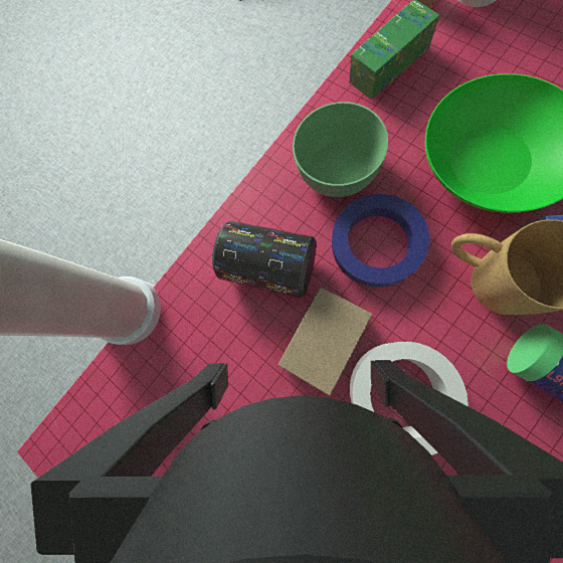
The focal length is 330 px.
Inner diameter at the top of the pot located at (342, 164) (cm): 11
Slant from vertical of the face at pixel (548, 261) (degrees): 5
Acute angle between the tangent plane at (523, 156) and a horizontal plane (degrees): 0
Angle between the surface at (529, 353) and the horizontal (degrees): 90
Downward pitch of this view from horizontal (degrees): 75
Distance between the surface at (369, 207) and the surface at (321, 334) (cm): 17
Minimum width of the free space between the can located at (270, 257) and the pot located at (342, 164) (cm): 6
